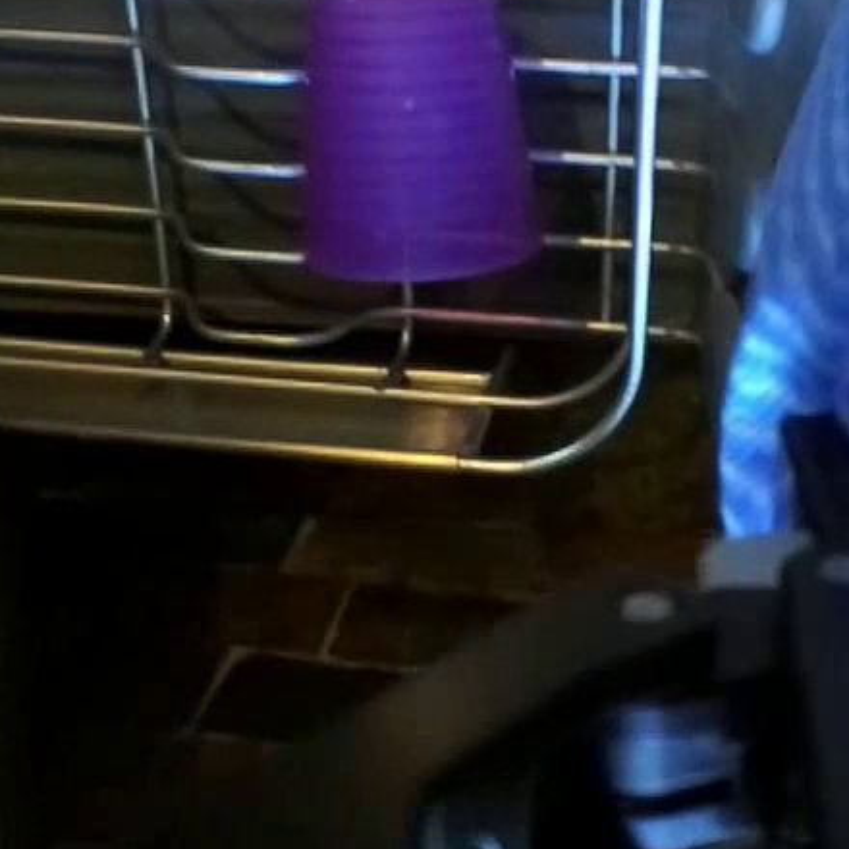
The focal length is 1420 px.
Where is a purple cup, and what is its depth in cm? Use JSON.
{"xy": [421, 197], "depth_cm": 41.4}
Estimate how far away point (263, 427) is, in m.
0.468
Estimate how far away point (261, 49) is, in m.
0.480
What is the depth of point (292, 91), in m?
0.483
